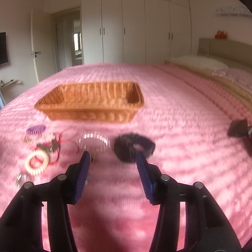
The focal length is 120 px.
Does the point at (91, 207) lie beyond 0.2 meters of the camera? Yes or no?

no

